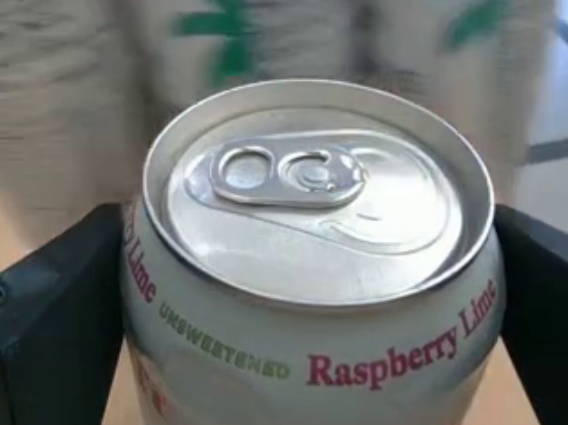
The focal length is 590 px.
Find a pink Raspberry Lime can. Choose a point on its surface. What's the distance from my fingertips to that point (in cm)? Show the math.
Where the fingertips would meet: pixel (323, 240), depth: about 10.9 cm
Pink Raspberry Lime can: pixel (315, 270), depth: about 7.9 cm
Forward = object depth - fingertip depth = 7.9 - 10.9 = -3.0 cm
Right of the fingertips: about -0.4 cm
Down from the fingertips: about -0.1 cm
Total distance = sqrt(forward^2 + right^2 + down^2) = sqrt((-3.0)^2 + (-0.4)^2 + (-0.1)^2) = 3.0 cm
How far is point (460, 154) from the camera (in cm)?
9.4
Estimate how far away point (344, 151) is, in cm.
9.4
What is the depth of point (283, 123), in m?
0.101
